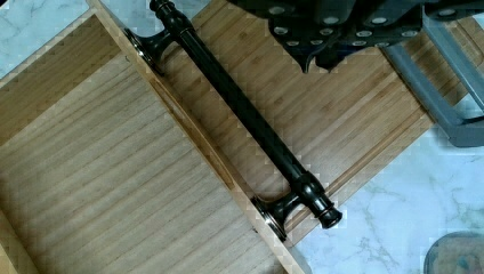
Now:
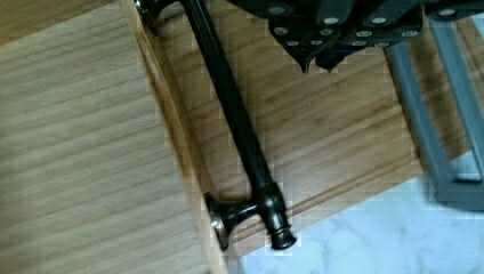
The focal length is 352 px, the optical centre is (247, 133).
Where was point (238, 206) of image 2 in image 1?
[283, 200]
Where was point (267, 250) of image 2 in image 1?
[318, 231]
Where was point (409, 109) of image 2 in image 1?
[403, 71]
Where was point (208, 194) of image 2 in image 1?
[254, 198]
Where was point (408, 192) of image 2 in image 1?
[425, 144]
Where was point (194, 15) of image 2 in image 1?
[192, 48]
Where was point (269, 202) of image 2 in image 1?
[309, 189]
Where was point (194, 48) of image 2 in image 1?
[198, 75]
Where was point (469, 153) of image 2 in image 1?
[468, 95]
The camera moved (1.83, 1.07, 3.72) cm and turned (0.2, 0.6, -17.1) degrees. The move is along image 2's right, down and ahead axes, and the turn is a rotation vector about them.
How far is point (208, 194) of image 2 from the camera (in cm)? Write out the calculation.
Match in image 1: (254, 198)
Lens distortion: small
Without the rotation = (254, 198) rotated by (-0.2, -0.6, 17.1) degrees = (231, 198)
Shift in x = 231 - 208 = 23 px
Pixels from centre = 231 - 247 = -16 px
Depth = (focal length * move right - pixels from centre * move ahead) / shift = (352 * 1.83 - (-16) * 3.72) / 23 = (644.16 - (-59.52)) / 23 = 703.68 / 23 = 30.6 cm
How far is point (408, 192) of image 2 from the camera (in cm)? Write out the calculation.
Match in image 1: (425, 144)
Lens distortion: small
Without the rotation = (425, 144) rotated by (-0.2, -0.6, 17.1) degrees = (409, 196)
Shift in y = 196 - 192 = 4 px, too small to triangulate
Estimated depth: about 37.3 cm
